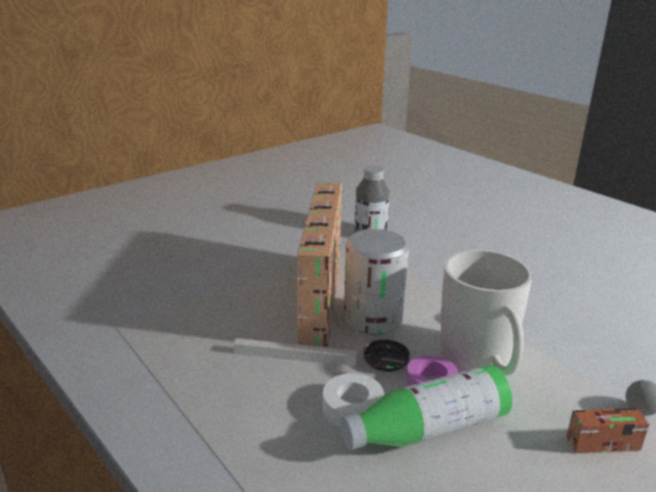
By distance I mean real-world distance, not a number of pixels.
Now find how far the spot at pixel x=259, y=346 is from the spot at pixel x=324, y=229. 0.15 meters
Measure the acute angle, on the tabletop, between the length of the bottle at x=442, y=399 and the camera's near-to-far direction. 67°
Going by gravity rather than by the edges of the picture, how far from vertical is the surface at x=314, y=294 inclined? 0°
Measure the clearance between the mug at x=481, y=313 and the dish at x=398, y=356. 0.04 meters
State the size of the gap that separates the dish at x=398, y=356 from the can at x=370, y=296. 0.02 meters
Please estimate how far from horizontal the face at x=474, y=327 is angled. 87°
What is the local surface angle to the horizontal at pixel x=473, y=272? 89°
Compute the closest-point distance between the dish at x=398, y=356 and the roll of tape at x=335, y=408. 0.03 meters
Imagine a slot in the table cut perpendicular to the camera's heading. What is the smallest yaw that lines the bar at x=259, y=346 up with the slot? 9°
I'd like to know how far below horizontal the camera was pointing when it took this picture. 27°
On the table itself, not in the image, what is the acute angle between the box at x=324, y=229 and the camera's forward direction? 4°
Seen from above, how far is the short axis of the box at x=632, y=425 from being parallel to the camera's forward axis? 3°
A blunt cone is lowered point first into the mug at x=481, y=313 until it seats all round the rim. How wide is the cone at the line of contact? 0.09 meters
